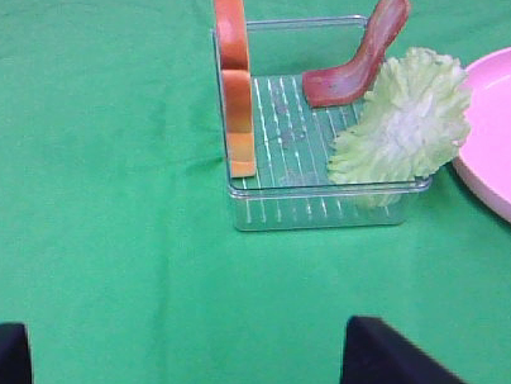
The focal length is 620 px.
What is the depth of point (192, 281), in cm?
42.0
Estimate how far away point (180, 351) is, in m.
0.388
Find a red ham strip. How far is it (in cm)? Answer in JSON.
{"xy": [358, 56], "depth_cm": 53.0}
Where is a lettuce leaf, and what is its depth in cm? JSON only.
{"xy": [409, 121], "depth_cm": 44.0}
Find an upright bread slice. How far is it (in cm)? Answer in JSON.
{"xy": [232, 62], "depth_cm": 40.3}
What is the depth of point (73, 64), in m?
0.578
